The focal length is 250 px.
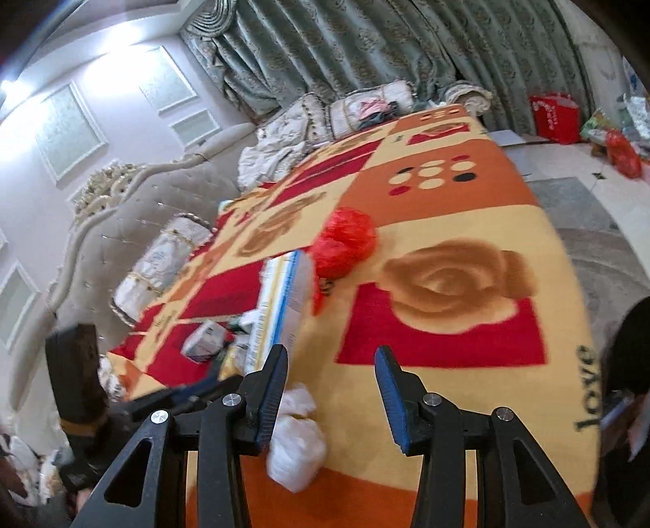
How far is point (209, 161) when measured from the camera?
5.115ft

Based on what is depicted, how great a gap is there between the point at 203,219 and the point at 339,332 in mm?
1306

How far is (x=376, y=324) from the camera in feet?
0.679

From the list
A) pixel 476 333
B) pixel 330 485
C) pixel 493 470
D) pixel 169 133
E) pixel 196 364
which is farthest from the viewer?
pixel 169 133

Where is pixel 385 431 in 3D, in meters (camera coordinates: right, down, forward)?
(0.038, 0.091, 0.139)

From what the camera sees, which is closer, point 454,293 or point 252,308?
point 454,293

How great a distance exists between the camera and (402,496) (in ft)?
0.335

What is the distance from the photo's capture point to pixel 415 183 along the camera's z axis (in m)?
0.342

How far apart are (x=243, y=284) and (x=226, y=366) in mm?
216

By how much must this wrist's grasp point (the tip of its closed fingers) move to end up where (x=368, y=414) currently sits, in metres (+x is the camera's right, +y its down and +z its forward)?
(0.027, 0.049, 0.025)

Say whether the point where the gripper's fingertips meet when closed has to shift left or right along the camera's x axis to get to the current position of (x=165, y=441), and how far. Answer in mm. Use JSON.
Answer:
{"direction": "left", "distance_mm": 50}

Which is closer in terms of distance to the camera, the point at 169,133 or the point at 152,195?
the point at 152,195

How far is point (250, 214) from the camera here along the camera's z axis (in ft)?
2.673

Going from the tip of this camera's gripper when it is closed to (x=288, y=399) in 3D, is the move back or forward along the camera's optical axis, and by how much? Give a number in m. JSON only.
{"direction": "forward", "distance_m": 0.033}

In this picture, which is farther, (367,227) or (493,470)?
(367,227)

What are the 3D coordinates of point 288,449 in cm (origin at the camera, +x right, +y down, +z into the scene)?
(-2.2, 9.2, 12.1)

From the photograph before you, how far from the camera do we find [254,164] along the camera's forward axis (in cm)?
167.1

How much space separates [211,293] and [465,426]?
476mm

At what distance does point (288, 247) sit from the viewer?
404 mm

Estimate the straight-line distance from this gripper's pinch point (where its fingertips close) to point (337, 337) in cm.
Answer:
9.0

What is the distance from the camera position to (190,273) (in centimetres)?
81.9

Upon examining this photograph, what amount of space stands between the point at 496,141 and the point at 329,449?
5.028 feet

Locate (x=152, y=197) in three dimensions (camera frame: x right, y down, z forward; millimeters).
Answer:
(-1012, -533, 1132)

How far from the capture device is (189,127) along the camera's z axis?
152.6 centimetres

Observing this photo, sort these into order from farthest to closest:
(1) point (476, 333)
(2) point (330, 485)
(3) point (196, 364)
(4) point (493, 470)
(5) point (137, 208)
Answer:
(5) point (137, 208) > (3) point (196, 364) > (1) point (476, 333) > (2) point (330, 485) > (4) point (493, 470)

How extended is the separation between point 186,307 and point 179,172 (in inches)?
52.45

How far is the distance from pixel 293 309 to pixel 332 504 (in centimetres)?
14.9
